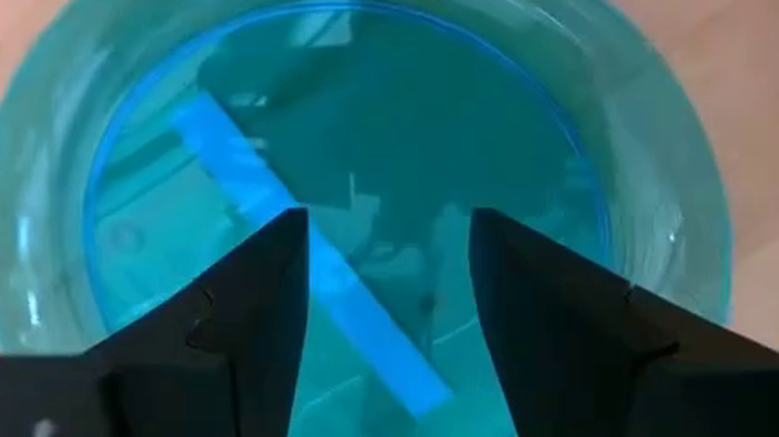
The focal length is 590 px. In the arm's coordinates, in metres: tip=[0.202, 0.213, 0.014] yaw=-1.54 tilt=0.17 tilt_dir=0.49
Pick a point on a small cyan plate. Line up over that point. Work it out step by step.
Small cyan plate: pixel (350, 119)
Where the gripper would land: (390, 209)
Gap right in the picture ~ -0.009 m
Gap up in the picture ~ 0.020 m
Picture right, in the arm's axes = (cos(yaw), sin(yaw)) = (cos(-1.54), sin(-1.54)) = (0.031, -1.000)
Picture up, in the arm's axes = (-sin(yaw), cos(yaw)) = (1.000, 0.031)
Move = gap right * picture right + gap up * picture up = -0.009 * (0.031, -1.000) + 0.020 * (1.000, 0.031) = (0.020, 0.010) m
Goal = tip + move = (0.202, 0.213) + (0.020, 0.010) = (0.222, 0.223) m
Length of the move = sqrt(0.020**2 + 0.010**2) = 0.022 m
Lined up already (within 0.02 m)? 0.022 >= 0.02, so no
